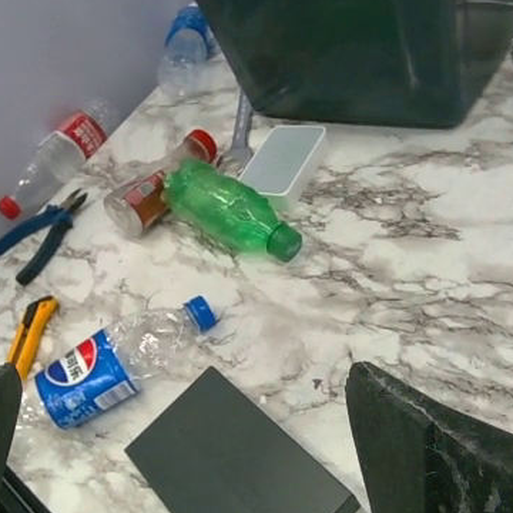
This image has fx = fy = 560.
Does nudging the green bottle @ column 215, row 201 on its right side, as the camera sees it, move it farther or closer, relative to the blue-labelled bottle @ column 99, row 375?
closer
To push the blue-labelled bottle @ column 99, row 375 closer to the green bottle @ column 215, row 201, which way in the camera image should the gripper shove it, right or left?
right
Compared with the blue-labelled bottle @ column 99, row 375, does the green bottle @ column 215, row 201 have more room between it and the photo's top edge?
no
